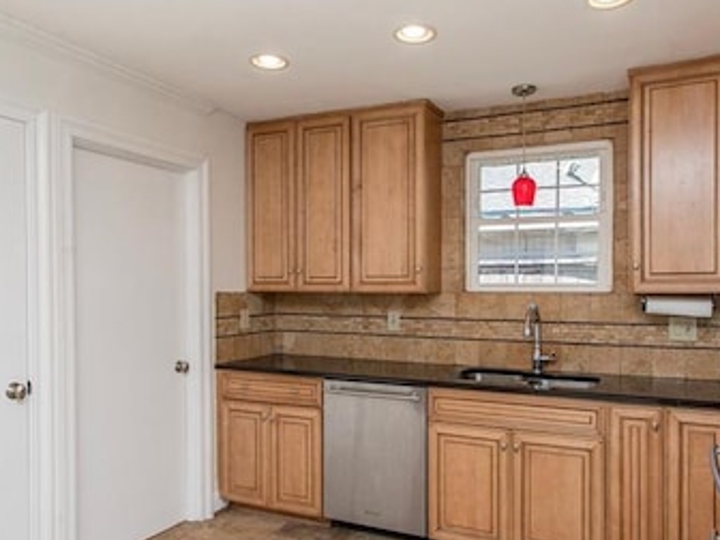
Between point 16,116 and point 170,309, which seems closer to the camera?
point 16,116

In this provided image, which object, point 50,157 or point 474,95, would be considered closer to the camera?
point 50,157

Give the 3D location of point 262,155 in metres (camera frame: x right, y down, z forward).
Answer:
(-0.61, -0.71, 3.97)

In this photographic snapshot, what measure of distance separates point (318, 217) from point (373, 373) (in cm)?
104

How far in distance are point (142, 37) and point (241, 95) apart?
81cm

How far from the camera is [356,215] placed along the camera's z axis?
3654mm

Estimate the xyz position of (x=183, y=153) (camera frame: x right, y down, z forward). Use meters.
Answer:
(-0.97, -0.63, 3.49)

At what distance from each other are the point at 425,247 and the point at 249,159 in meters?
1.32

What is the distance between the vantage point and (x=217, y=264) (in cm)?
373

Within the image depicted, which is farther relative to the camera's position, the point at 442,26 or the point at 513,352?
the point at 513,352

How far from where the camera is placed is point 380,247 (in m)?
3.59

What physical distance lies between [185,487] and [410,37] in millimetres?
2711

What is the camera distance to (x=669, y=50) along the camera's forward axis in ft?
9.06

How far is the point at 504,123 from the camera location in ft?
11.9

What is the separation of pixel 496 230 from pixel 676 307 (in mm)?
1077

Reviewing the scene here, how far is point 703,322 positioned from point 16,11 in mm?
3332

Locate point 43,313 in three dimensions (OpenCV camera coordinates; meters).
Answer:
(-1.36, 0.20, 2.69)

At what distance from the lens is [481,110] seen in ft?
12.1

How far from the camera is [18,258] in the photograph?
2.62 meters

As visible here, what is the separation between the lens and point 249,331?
4.02 meters

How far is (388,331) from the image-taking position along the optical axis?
3.91 m
